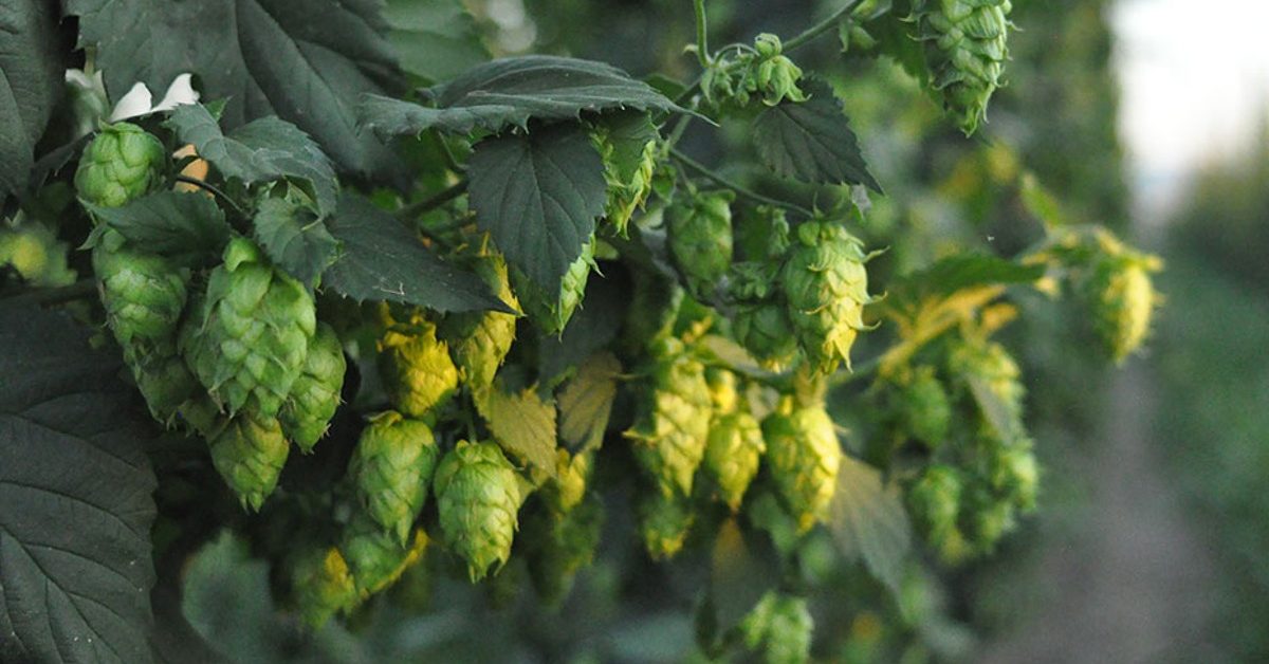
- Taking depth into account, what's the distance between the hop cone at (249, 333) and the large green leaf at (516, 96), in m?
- 0.109m or so.
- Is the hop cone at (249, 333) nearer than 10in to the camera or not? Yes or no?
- no
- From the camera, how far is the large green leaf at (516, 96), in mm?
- I'd say 575mm.
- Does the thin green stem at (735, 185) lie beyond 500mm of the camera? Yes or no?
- yes
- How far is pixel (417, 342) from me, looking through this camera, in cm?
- Close to 60.9cm.
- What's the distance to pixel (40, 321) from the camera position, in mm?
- About 609mm.
